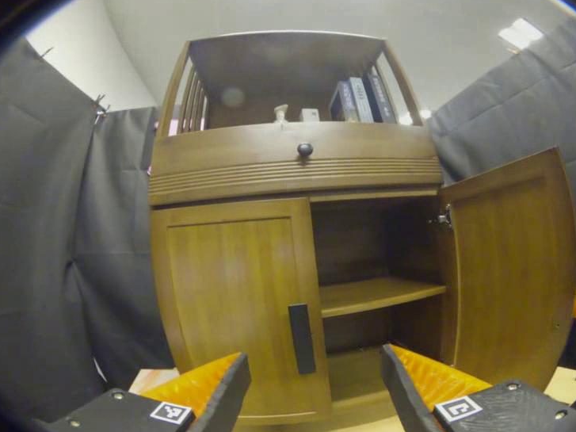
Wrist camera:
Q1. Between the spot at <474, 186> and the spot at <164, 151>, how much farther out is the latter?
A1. Approx. 63 mm.

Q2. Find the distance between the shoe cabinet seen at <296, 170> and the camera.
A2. Approx. 348 mm.

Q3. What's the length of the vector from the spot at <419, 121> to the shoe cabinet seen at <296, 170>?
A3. Approx. 269 mm.

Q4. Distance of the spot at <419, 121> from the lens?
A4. Approx. 399 mm.

